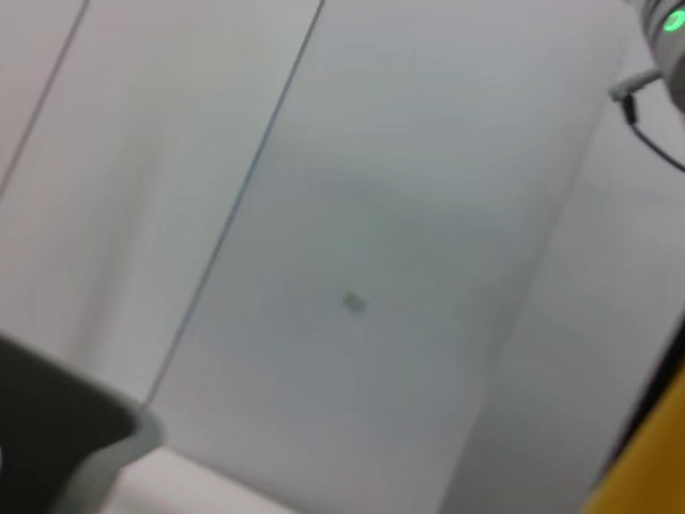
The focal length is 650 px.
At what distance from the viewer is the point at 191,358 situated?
0.850 m

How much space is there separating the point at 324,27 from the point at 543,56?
284 millimetres

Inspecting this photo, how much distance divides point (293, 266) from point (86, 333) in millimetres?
273

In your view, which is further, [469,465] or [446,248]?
[469,465]

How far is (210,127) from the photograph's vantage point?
732 mm

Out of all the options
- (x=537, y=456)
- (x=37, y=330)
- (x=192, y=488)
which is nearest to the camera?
(x=37, y=330)

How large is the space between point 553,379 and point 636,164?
392mm

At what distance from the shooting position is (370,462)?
82.5cm

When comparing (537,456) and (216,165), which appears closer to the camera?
(216,165)

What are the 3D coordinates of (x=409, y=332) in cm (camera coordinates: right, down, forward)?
(9.5, 9.3, 83.4)

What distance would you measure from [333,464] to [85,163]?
1.582ft

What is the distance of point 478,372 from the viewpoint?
82.7 cm

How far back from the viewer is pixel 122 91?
1.864ft

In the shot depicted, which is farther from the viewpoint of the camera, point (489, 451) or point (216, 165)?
point (489, 451)

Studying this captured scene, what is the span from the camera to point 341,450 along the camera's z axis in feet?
2.720

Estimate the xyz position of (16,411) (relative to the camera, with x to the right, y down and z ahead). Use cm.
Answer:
(-12.9, 6.2, 26.7)

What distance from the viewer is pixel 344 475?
0.826 meters

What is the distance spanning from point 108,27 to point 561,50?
0.577 meters

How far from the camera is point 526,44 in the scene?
847 millimetres

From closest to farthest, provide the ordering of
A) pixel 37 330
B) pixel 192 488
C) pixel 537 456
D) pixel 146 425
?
1. pixel 146 425
2. pixel 37 330
3. pixel 192 488
4. pixel 537 456

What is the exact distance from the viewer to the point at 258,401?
2.763 ft

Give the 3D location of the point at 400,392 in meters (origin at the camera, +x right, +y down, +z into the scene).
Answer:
(0.083, 0.168, 0.829)

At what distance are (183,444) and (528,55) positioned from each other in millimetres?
671
